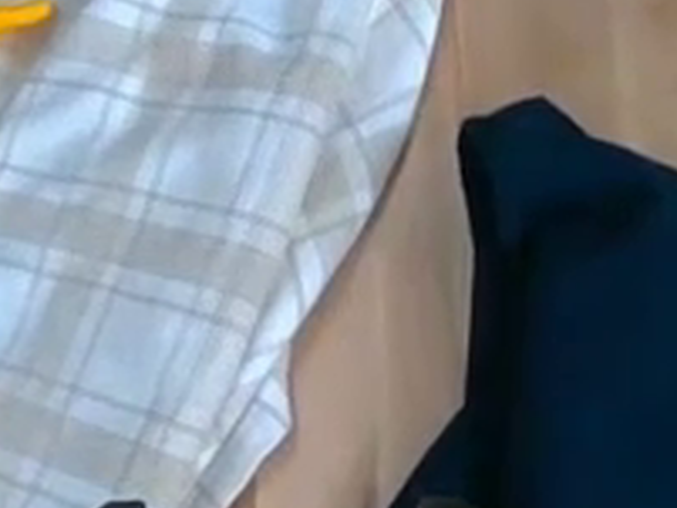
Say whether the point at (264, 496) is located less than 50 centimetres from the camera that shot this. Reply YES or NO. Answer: YES
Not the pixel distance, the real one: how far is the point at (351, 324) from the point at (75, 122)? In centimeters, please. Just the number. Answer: 13.8
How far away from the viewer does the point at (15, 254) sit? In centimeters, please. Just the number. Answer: 42.2
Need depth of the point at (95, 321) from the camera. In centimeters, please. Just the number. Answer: 39.9
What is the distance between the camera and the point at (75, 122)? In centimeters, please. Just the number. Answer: 43.4
